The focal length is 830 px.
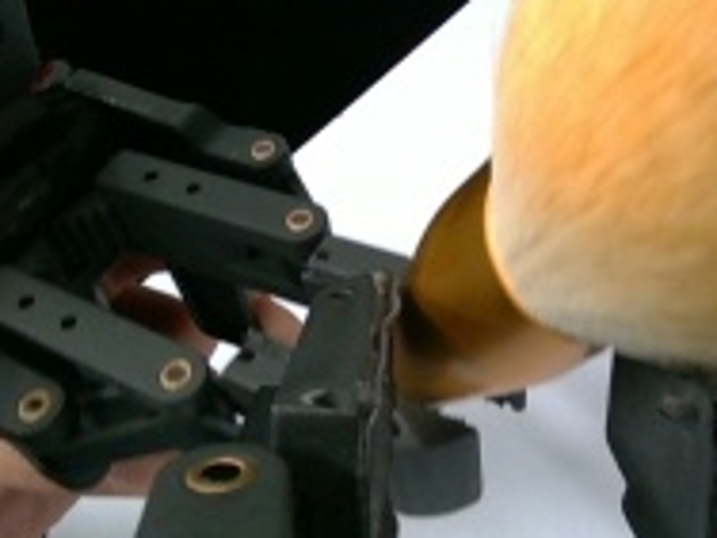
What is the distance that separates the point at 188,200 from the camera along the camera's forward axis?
0.16 m

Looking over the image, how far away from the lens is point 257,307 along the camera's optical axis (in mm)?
187

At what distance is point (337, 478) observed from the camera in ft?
0.22

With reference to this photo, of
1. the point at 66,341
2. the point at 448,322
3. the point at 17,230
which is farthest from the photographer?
the point at 17,230

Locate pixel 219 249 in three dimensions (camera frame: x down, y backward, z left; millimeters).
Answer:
(-4, -165, 27)

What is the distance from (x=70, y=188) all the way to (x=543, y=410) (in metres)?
0.15

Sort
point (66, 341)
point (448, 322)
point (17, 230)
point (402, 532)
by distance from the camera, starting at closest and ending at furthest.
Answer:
1. point (448, 322)
2. point (66, 341)
3. point (17, 230)
4. point (402, 532)

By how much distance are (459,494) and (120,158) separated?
0.316 ft

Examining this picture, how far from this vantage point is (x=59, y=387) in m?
0.14

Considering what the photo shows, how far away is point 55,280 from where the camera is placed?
0.17 m

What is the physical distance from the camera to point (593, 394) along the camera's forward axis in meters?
0.25

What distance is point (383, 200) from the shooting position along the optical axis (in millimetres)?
416

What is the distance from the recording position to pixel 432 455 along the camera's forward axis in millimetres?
122

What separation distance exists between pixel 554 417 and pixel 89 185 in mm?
151

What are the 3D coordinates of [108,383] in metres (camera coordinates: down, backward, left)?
(0.018, -0.137, 0.040)

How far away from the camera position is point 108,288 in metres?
0.19

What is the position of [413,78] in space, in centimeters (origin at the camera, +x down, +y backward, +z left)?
(-11.6, -50.4, -3.4)

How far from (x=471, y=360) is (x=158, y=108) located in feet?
0.34

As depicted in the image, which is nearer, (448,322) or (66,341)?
(448,322)

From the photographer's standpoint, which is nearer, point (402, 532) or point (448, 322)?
point (448, 322)

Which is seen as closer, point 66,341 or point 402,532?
point 66,341

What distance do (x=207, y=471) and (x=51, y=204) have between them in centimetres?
11.4

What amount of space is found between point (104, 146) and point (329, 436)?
0.13 m
